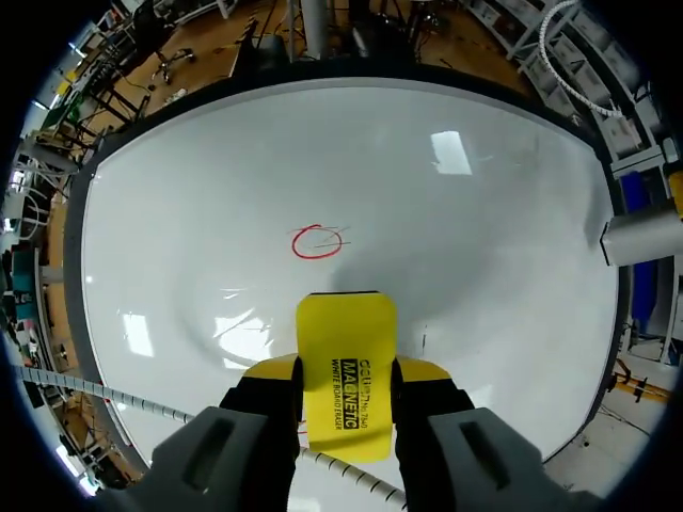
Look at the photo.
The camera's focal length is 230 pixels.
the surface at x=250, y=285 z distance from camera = 16 centimetres
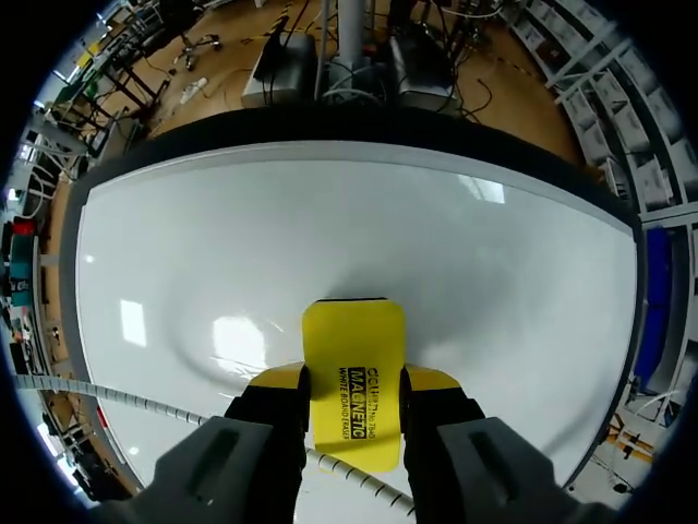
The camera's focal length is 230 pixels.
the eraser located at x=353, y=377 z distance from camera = 9 centimetres
